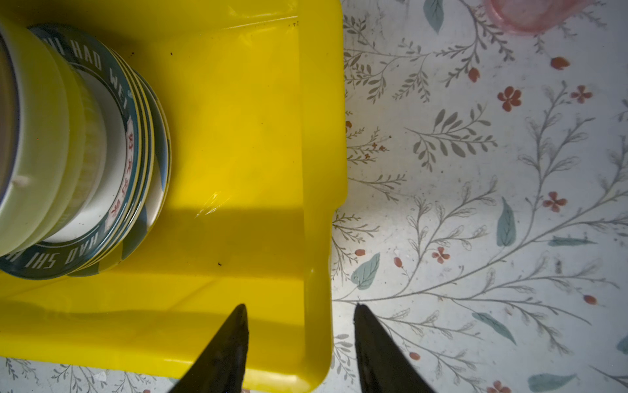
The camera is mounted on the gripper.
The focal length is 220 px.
The camera's distance to point (115, 114) comes out to 0.177 meters.
Going straight from point (115, 114) to point (279, 35) covers 0.151 meters.
The distance from point (235, 208) to point (473, 251) is 0.200 meters.
A straight line from point (64, 264) to point (423, 233) would be 0.290 meters long.
Point (423, 233) appears at a camera distance of 0.178 meters.
The depth of point (279, 35) is 0.197 meters.
Measured from the camera, point (64, 264) is 0.176 meters away.
The depth of point (489, 114) is 0.171 meters.
